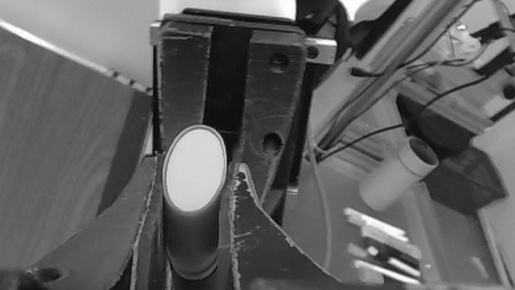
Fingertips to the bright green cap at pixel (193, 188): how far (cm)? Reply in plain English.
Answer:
Right now, the bright green cap at pixel (193, 188) is 3.0 centimetres from the gripper tips.
